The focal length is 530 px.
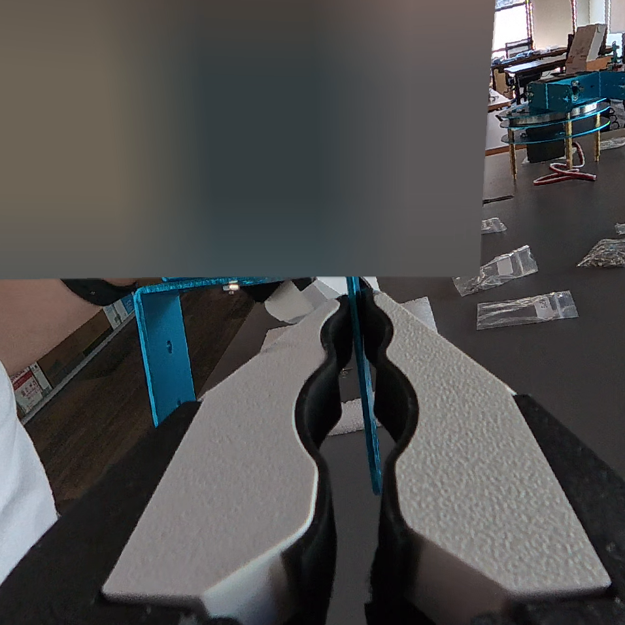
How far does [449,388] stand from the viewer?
0.311ft

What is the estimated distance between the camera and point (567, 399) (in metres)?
0.24

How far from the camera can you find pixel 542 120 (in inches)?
22.09

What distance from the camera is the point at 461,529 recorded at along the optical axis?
6.8 centimetres

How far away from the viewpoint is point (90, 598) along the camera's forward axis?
0.07 m

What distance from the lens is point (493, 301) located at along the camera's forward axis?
0.35m
